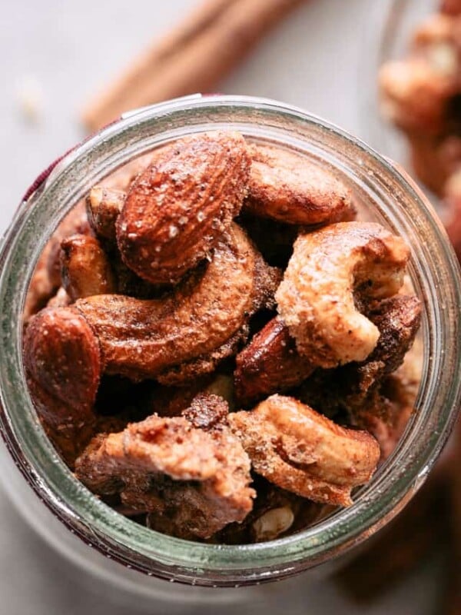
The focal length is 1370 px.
Input: I want to know how far the pecan at (174, 473) is from the camera. Tell me briefly.
Output: Approximately 20.0 centimeters.
Input: What's the camera's distance to the cashew at (179, 314)? Tell me briefly.
Output: I'd say 22.0 centimeters.
Input: Estimate the distance from the camera to the point at (271, 297). Tell me briefly.
Output: It's roughly 22.5 centimeters from the lens.
Input: Could you estimate how far the point at (373, 254) is from the camera? Tell me briefly.
Output: 21.9 centimeters or so.
Input: How far back from the lens is the point at (320, 274)? Tell me briefly.
Output: Roughly 21.5 centimeters.
